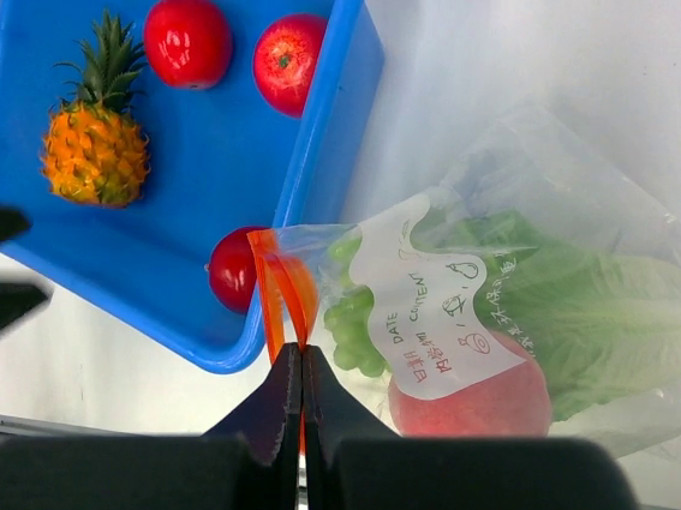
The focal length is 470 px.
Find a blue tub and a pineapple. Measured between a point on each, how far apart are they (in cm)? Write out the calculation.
Blue tub: pixel (234, 165), depth ≈ 46.9 cm
Pineapple: pixel (95, 156), depth ≈ 44.9 cm
Gap in the image plane ≈ 13.1 cm
Depth gap = 46.9 - 44.9 = 2.0 cm
Straight-line distance = √(gap in the image plane² + depth gap²) = √(13.1² + 2.0²) = 13.3 cm
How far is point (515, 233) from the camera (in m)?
0.338
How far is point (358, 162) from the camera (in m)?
0.407
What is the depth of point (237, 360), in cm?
32.3
